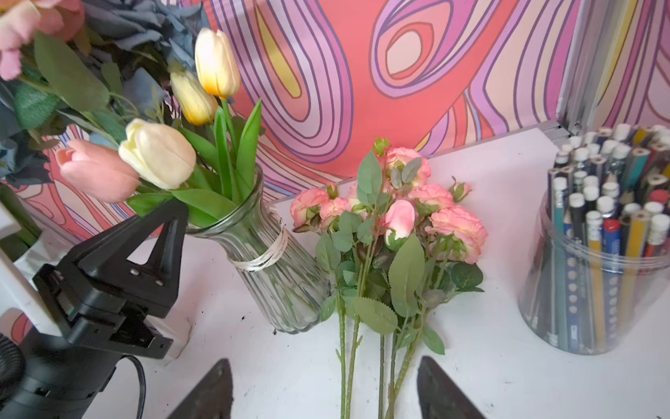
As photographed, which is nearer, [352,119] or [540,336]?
[540,336]

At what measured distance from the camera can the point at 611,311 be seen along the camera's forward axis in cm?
22.2

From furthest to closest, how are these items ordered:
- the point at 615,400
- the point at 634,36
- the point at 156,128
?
the point at 634,36, the point at 615,400, the point at 156,128

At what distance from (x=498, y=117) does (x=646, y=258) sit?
40.7 cm

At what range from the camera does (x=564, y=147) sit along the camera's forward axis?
0.671ft

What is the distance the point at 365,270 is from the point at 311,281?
0.241 ft

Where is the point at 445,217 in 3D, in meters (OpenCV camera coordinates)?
(0.142, 0.010, 0.357)

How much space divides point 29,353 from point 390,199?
15.08 inches

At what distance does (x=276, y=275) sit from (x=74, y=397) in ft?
0.612

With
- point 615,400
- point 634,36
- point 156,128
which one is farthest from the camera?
point 634,36

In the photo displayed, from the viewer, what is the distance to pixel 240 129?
0.854ft

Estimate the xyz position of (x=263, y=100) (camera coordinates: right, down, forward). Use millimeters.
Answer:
(-135, -190, 511)

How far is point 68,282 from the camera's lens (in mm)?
183

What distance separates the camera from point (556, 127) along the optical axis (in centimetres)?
50.9

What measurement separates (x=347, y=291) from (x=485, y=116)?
15.91 inches

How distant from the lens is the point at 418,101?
0.506 meters

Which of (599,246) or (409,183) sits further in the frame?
(409,183)

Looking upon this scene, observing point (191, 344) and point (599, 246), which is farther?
point (191, 344)

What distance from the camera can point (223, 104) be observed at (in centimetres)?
24.0

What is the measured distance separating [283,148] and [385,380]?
432mm

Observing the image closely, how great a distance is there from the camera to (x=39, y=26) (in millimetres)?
151

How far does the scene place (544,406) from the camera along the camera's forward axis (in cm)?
25.6

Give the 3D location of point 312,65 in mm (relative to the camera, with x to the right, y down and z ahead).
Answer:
(-40, -228, 470)
